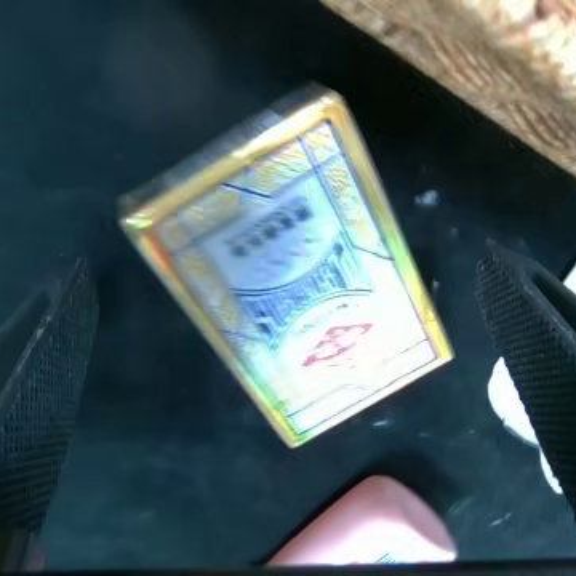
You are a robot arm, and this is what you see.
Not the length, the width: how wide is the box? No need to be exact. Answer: 6 centimeters.
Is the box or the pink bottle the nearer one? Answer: The box.
